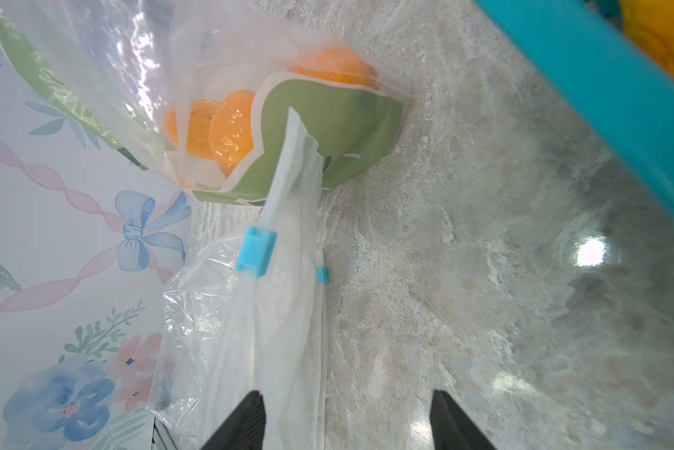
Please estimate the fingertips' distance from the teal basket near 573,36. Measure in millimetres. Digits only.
117
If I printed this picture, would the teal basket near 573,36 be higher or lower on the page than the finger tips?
higher
